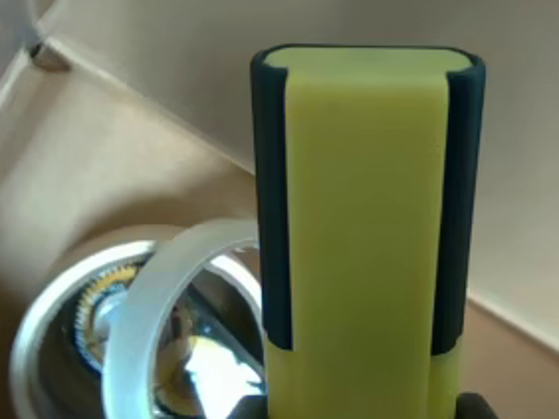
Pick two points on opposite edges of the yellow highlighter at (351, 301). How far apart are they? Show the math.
Actual size ≈ 2.3 cm
Opposite edges: (266, 301), (462, 301)
Size in the image = 462 − 266 = 196 px
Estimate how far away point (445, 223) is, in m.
0.072
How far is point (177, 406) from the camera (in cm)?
21.1
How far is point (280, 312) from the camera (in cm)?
7.8
